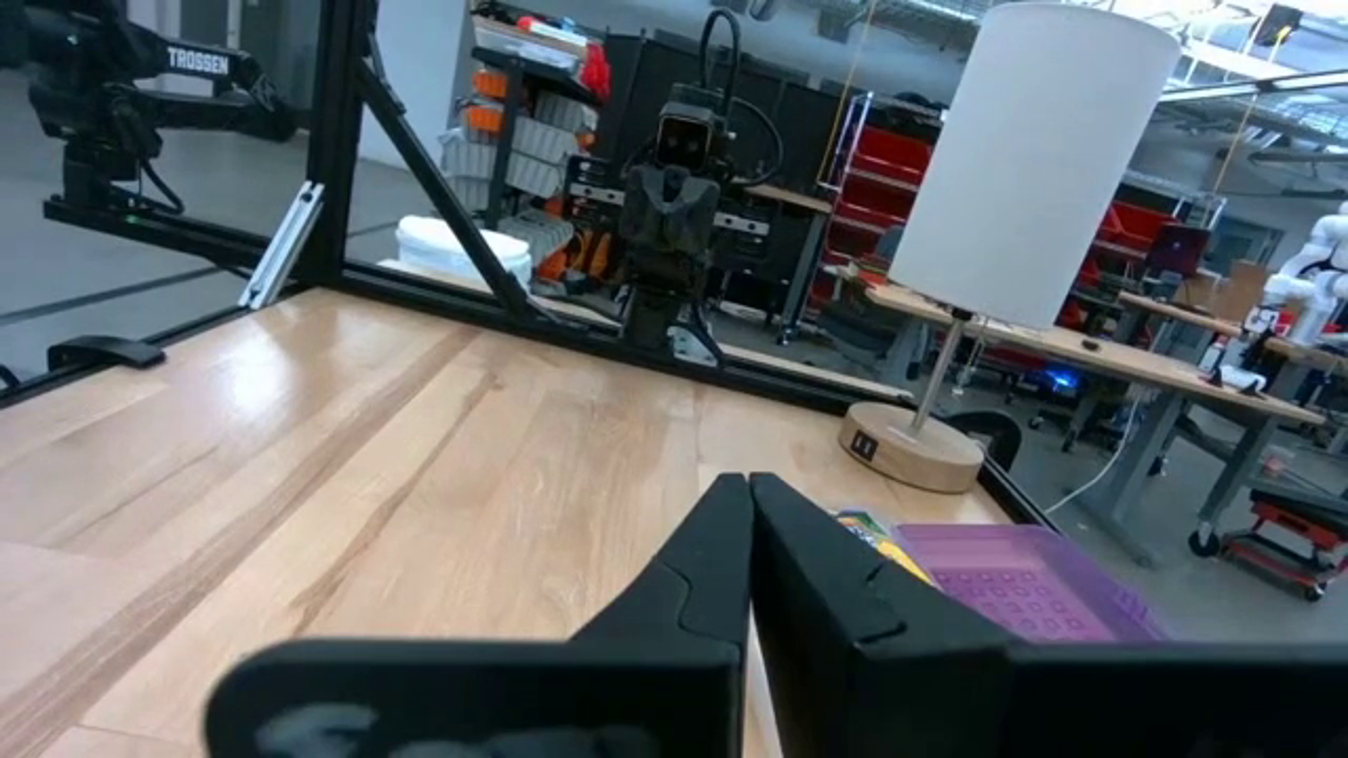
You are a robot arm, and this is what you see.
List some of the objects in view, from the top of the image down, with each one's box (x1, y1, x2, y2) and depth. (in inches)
- white table lamp: [880, 2, 1180, 491]; 21.6 in
- storage rack: [472, 46, 600, 230]; 97.3 in
- cardboard box: [1213, 261, 1270, 324]; 127.3 in
- cardboard box: [1173, 270, 1224, 312]; 144.6 in
- wooden workbench: [868, 284, 1325, 425]; 103.0 in
- wooden workbench: [0, 291, 1003, 758]; 16.5 in
- wooden workbench: [1118, 293, 1348, 373]; 107.3 in
- purple plastic tray: [895, 524, 1165, 642]; 19.1 in

